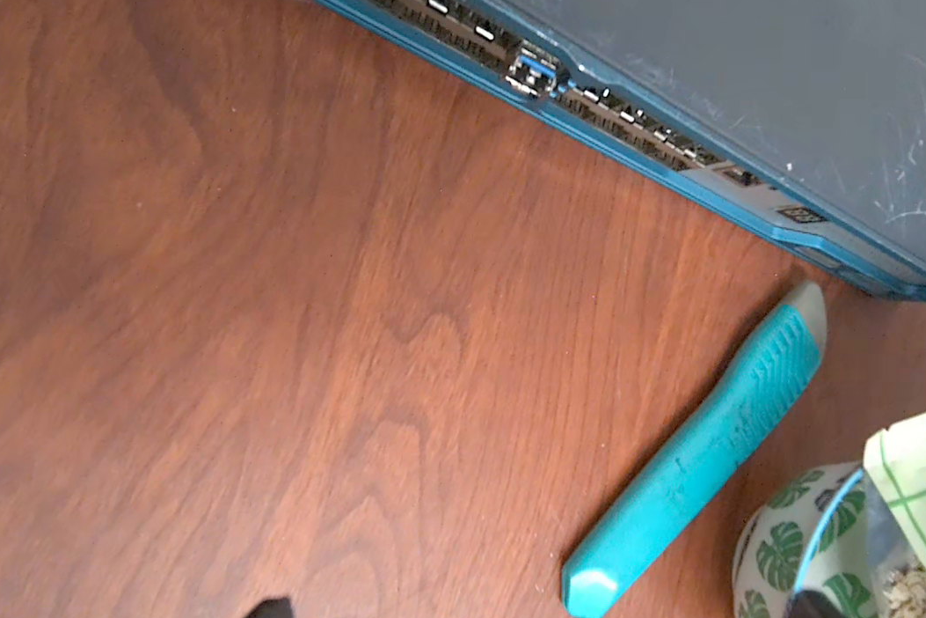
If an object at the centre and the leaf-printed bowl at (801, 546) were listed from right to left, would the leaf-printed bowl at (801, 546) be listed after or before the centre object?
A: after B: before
B
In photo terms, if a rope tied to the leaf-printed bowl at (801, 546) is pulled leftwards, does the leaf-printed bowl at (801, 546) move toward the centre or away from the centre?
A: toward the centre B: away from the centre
A
